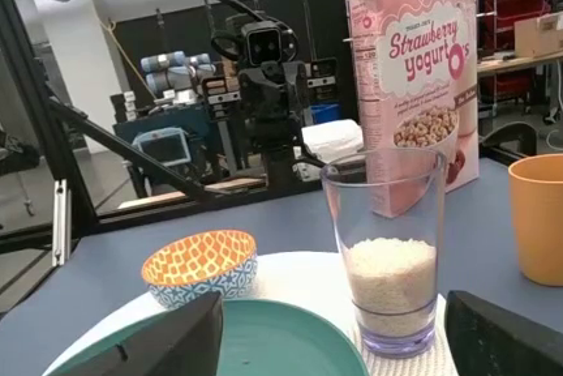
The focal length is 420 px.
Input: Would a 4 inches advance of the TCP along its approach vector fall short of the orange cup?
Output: Yes
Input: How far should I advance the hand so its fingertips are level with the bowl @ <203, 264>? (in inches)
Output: Approximately 12.1 inches
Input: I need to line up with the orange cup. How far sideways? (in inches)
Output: 7.9 inches right
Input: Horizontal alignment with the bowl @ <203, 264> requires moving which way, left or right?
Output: Left
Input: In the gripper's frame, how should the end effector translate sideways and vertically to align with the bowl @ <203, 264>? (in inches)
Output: 4.1 inches left / 5.1 inches down
